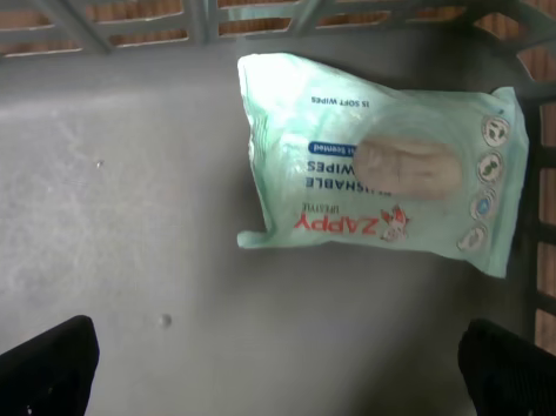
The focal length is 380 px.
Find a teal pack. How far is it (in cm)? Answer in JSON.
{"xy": [316, 109], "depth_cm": 14.4}
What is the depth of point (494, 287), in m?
0.192
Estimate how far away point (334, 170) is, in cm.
14.6
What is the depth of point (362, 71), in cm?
16.2
